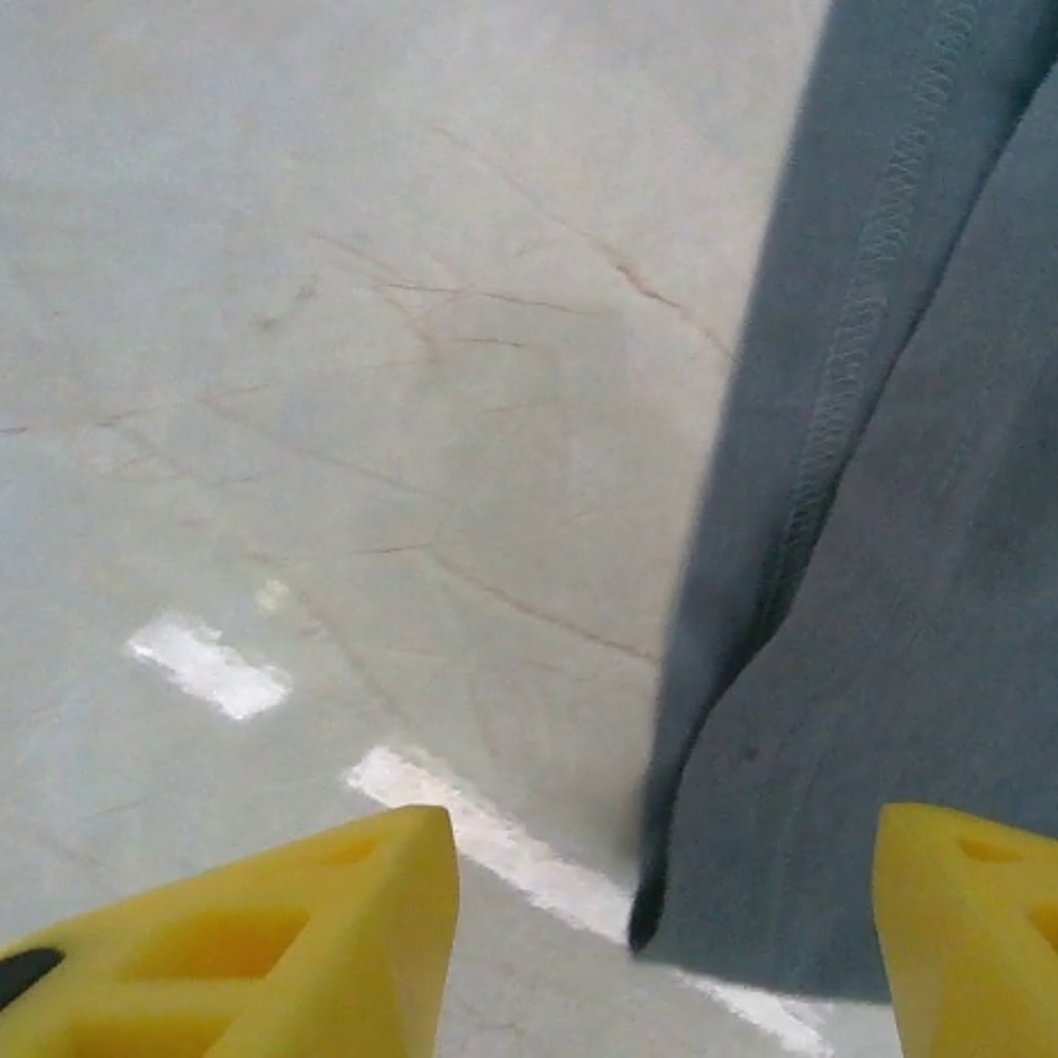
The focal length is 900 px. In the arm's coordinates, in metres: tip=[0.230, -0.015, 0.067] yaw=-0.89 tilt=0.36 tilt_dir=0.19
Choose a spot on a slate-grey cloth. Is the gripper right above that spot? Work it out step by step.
Slate-grey cloth: at (1043, 563)
Going straight down, the gripper lands at: (605, 691)
Gap right in the image ~ 0.074 m
Gap up in the image ~ 0.018 m
Image right, in the arm's axes = (cos(yaw), sin(yaw)) = (cos(-0.89), sin(-0.89)) = (0.629, -0.777)
Image up, in the arm's axes = (-sin(yaw), cos(yaw)) = (0.777, 0.629)
Move = gap right * image right + gap up * image up = 0.074 * (0.629, -0.777) + 0.018 * (0.777, 0.629) = (0.061, -0.046) m
Target = tip + move = (0.230, -0.015) + (0.061, -0.046) = (0.291, -0.061) m
Length of the move = sqrt(0.061**2 + (-0.046)**2) = 0.076 m
Lined up (within 0.02 m)? 0.076 >= 0.02, so no
